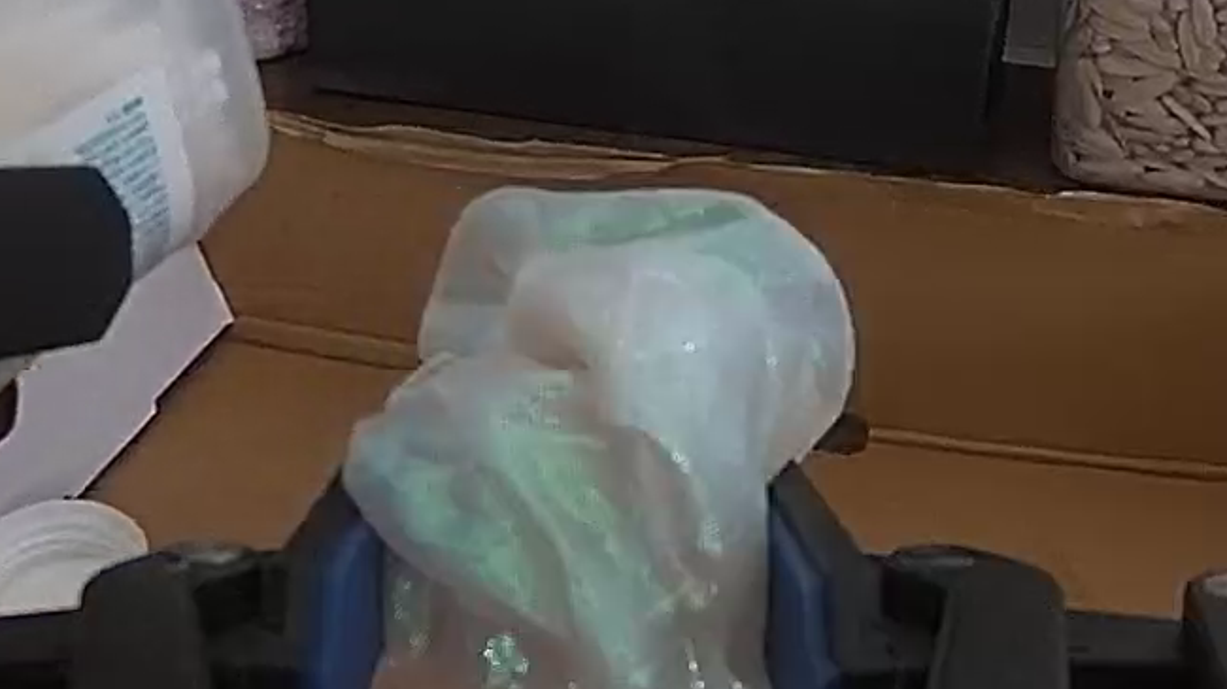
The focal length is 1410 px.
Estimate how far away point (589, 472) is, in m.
0.12
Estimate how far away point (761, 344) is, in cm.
12.5
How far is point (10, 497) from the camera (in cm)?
28.8
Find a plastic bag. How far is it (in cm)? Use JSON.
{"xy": [625, 353], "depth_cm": 11.9}
